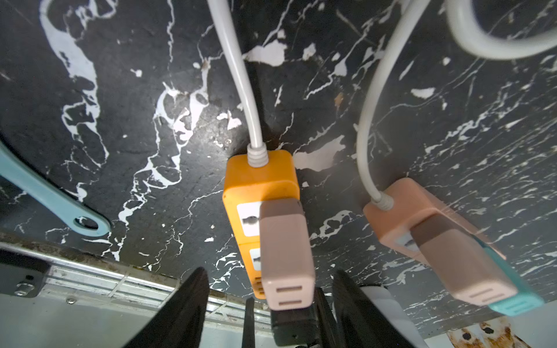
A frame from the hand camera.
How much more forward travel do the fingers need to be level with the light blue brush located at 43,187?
Around 5.8 cm forward.
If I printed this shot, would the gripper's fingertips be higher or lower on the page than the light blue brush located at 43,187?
The gripper's fingertips are lower in the shot.
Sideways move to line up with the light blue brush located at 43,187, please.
For the light blue brush located at 43,187: 16.5 cm to the left.
